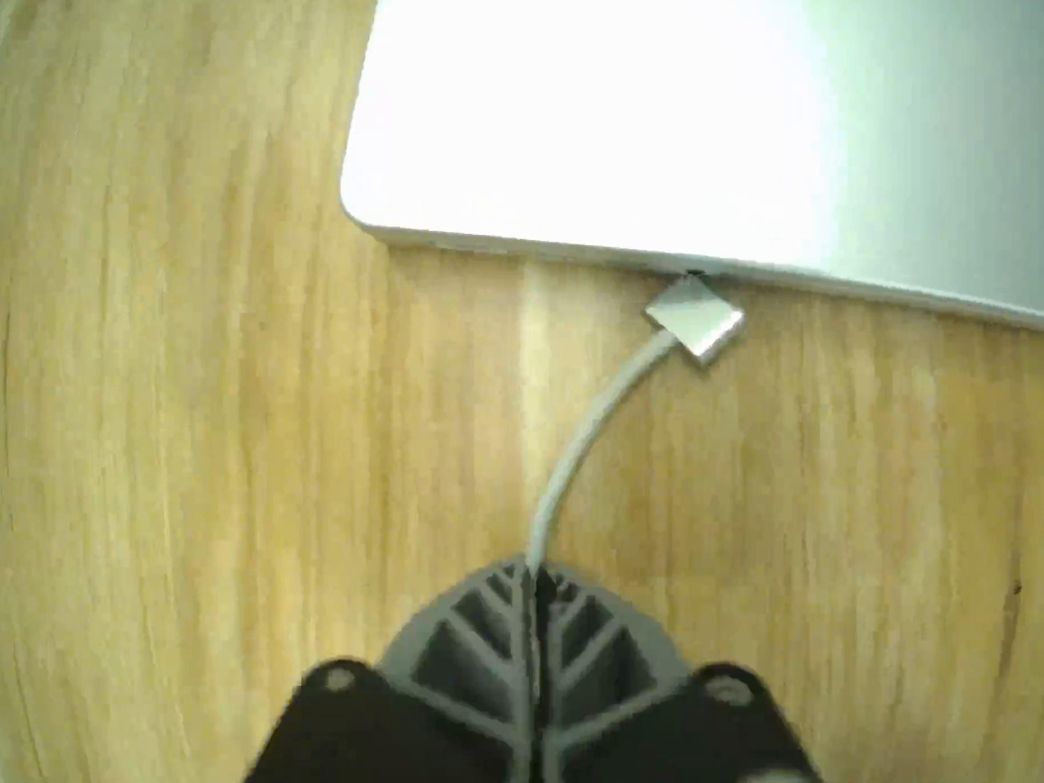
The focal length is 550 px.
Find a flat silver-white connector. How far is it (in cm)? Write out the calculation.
Pixel: (694, 322)
Endpoints: (668, 287), (725, 343)
Size in the image = √((725 − 668)² + (343 − 287)²) = 80 px
True size ≈ 1.6 cm
Distance from the camera = focal length × true size / size in the image = 550 × 1.6 / 80 = 11.0 cm
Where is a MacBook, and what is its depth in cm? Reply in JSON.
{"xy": [717, 87], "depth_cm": 10.0}
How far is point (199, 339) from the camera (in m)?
0.132
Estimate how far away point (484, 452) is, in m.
0.122
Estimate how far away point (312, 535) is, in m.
0.128
